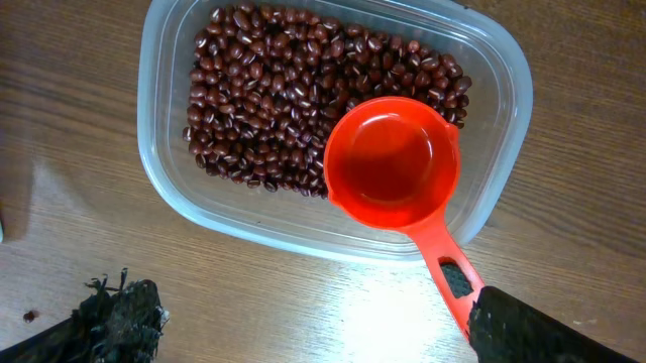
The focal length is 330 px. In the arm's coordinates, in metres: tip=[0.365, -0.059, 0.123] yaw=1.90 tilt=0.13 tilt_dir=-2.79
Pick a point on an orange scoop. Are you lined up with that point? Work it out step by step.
Orange scoop: at (391, 162)
Spot straight below the gripper: (321, 191)
Offset right in the image ≈ 0.033 m
Offset up in the image ≈ 0.023 m
Image right, in the arm's axes = (cos(yaw), sin(yaw)) = (cos(1.90), sin(1.90)) = (-0.323, 0.946)
Image up, in the arm's axes = (-sin(yaw), cos(yaw)) = (-0.946, -0.323)
Move = offset right × image right + offset up × image up = 0.033 × (-0.323, 0.946) + 0.023 × (-0.946, -0.323) = (-0.032, 0.024) m
Target = tip + move = (0.365, -0.059) + (-0.032, 0.024) = (0.333, -0.035) m
Length of the move = √((-0.032)² + 0.024²) = 0.040 m
Lined up (within 0.02 m)? 0.040 ≥ 0.02, so no
